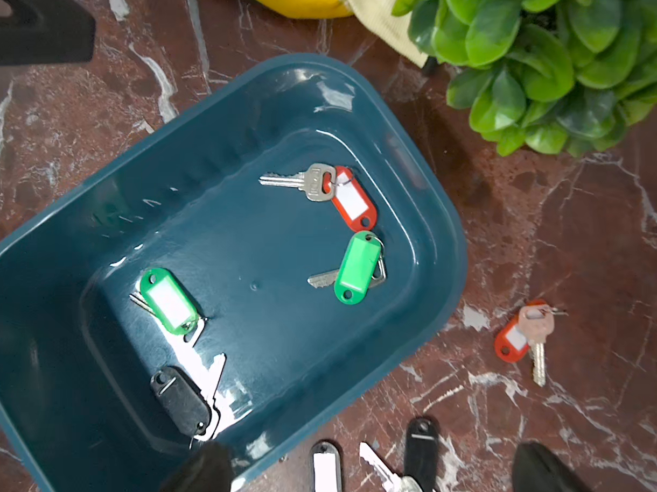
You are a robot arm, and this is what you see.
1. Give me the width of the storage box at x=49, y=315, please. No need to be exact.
17 centimetres.
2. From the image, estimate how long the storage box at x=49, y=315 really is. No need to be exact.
25 centimetres.
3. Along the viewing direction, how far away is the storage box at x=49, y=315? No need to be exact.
22 centimetres.
